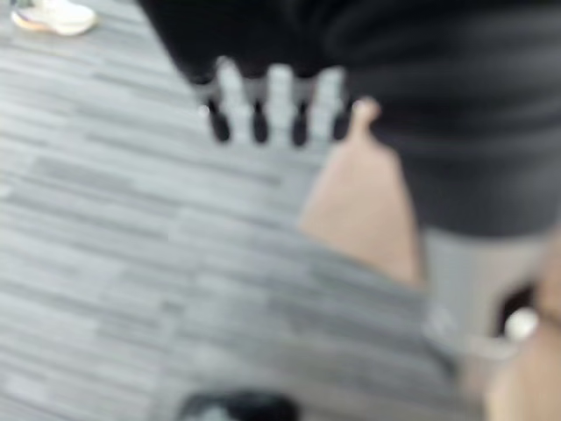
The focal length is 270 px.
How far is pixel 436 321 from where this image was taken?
0.387ft

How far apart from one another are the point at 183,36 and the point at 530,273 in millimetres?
128

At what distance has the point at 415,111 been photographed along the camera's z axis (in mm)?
66

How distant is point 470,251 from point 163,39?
0.370 ft

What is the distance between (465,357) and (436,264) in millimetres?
54

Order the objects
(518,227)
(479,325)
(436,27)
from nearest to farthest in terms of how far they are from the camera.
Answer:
(436,27) → (518,227) → (479,325)

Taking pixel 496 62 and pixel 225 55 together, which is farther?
pixel 225 55

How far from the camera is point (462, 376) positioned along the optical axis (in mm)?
131

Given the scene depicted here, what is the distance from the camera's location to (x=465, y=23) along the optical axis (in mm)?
49

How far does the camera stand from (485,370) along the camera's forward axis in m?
0.124

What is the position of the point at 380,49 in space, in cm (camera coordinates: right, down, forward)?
(2.1, -4.0, 6.1)

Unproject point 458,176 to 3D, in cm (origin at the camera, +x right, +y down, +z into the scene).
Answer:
(4.5, -1.3, 7.2)

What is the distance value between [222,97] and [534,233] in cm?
12.8

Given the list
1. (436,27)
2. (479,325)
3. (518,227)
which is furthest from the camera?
(479,325)

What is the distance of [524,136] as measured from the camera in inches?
2.39

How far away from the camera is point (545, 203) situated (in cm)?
8.4

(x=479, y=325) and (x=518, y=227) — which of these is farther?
(x=479, y=325)

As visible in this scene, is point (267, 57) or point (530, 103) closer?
point (530, 103)

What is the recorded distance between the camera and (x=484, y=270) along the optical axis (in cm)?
8.8

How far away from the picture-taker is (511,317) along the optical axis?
10.0cm

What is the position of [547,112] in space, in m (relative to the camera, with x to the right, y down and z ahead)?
(0.057, -0.025, 0.059)
